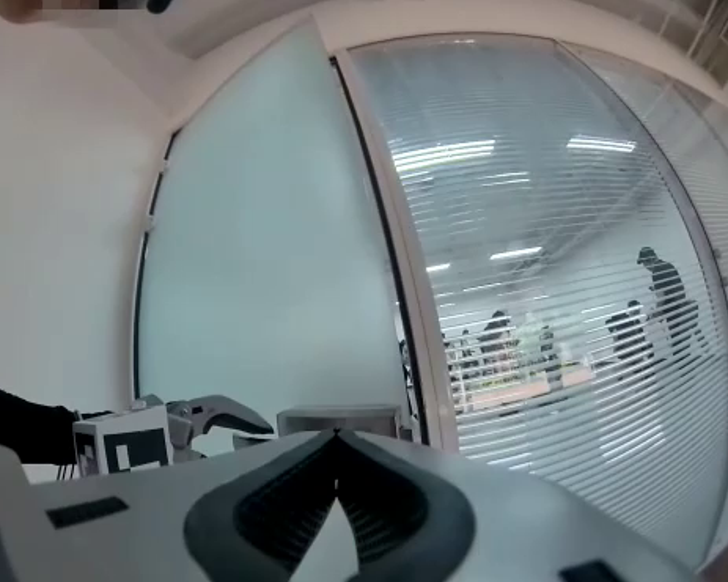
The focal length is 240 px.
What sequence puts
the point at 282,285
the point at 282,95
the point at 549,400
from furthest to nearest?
the point at 282,95
the point at 282,285
the point at 549,400

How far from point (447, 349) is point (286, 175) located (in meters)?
0.614

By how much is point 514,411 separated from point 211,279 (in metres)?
0.784

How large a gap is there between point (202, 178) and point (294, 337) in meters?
0.713

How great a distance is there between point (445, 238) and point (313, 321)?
1.087 feet

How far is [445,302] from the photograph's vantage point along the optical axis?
0.453 meters

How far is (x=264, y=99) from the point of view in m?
0.795

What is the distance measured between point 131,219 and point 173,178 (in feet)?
0.794

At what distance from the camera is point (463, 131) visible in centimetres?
55.7

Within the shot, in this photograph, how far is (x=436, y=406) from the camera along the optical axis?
39.7cm

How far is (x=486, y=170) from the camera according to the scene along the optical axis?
0.515 metres

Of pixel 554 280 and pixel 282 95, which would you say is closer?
pixel 554 280

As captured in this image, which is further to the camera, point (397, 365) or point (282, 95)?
point (282, 95)

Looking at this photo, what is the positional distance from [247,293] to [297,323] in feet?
0.544

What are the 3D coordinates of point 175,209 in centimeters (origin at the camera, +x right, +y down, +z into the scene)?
(-68.6, -31.6, 70.8)

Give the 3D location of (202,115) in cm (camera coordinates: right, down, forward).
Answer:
(-75.2, -87.2, 86.7)

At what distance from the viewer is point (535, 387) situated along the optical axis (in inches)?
14.94

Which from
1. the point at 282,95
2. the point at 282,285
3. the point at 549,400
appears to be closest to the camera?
the point at 549,400

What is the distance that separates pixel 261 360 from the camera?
50.0 cm

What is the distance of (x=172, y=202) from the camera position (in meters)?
0.726

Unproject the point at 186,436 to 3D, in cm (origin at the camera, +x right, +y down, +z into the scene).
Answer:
(-15.6, 12.8, 15.4)

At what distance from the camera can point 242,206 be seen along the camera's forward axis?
0.632 m
